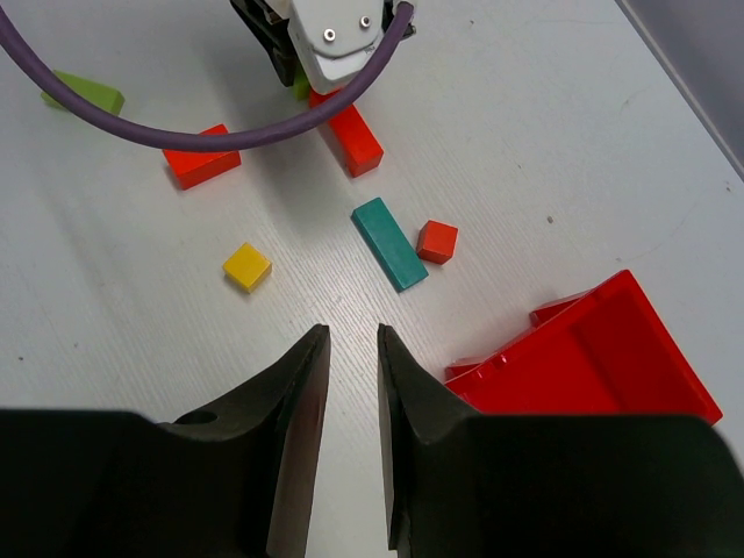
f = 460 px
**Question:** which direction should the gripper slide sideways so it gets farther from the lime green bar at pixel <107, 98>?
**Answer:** right

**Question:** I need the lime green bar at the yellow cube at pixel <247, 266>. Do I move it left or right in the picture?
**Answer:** right

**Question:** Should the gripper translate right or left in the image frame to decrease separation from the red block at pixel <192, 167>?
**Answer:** left

